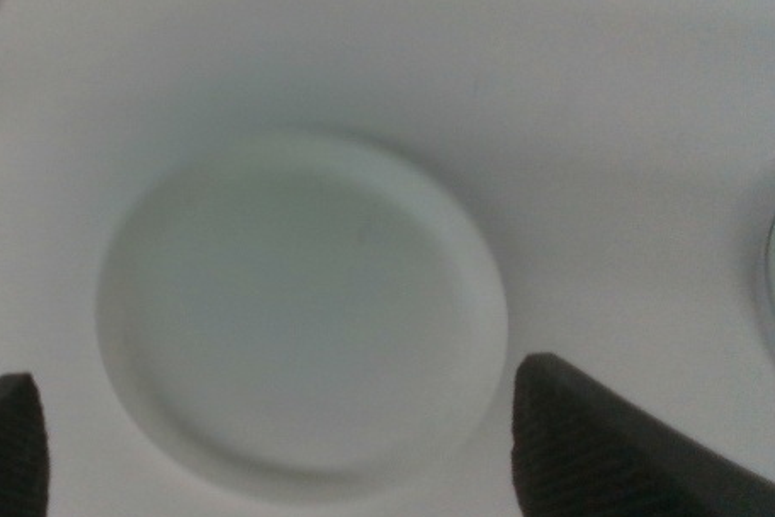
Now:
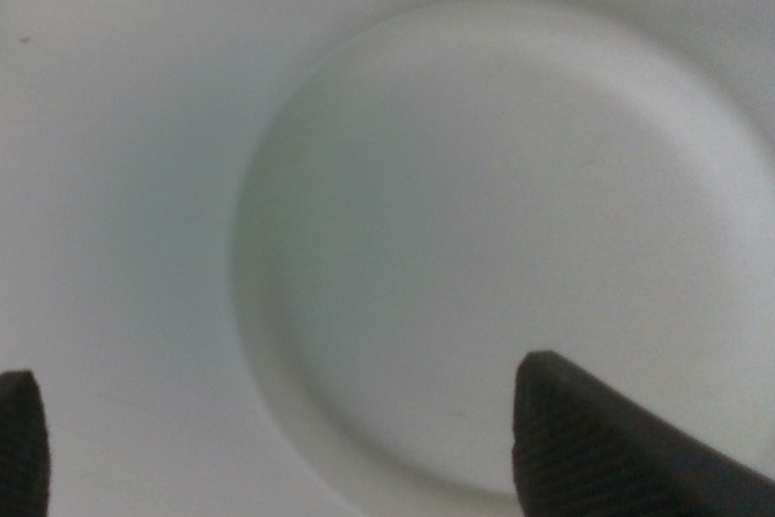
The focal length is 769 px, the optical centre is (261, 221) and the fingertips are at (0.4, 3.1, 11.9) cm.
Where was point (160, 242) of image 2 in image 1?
[50, 299]
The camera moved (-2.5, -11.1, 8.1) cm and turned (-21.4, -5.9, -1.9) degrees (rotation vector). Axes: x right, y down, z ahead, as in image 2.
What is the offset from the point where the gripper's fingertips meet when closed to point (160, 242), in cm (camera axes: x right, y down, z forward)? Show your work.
In image 1: (50, 299)
Lens distortion: small
Without the rotation = (50, 299) rotated by (21.4, 5.9, 1.9) degrees = (131, 2)
Disparity in y = 2 - 242 = -240 px
Pixels from centre = 2 - 221 = -219 px
Depth = (focal length * move down - pixels from centre * move ahead) / disparity = (769 * (-11.1) - (-219) * 8.1) / (-240) = (-8535.9 - (-1773.9)) / (-240) = -6762 / (-240) = 28.2 cm
Right of the camera = (x - centre x) * depth / focal length = (160 - 261) * 28.2 / 769 = -3.7 cm
Down from the camera = (y - centre y) * depth / focal length = (242 - 221) * 28.2 / 769 = 0.8 cm
Offset = (right, down, depth) - fingertips = (-3.7, 0.8, 28.2) - (0.4, 3.1, 11.9) = (-4.1, -2.3, 16.3) cm
Between the fingers? no
